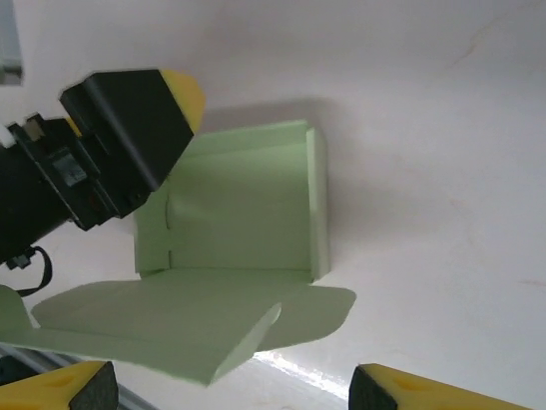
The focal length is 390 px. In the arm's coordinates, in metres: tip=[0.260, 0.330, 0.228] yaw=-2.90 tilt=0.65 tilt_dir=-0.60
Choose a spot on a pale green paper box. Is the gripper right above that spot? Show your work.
Pale green paper box: pixel (233, 242)
Where the gripper would land: (335, 307)
Offset right in the image ≈ -0.106 m
Offset up in the image ≈ 0.031 m
Image right, in the arm's axes = (cos(yaw), sin(yaw)) = (cos(-2.90), sin(-2.90)) = (-0.971, -0.239)
Image up, in the arm's axes = (-sin(yaw), cos(yaw)) = (0.239, -0.971)
Move = offset right × image right + offset up × image up = -0.106 × (-0.971, -0.239) + 0.031 × (0.239, -0.971) = (0.110, -0.005) m
Goal = tip + move = (0.260, 0.330) + (0.110, -0.005) = (0.370, 0.325) m
Length of the move = √(0.110² + (-0.005)²) = 0.110 m
Lined up (within 0.02 m)? 0.110 ≥ 0.02, so no
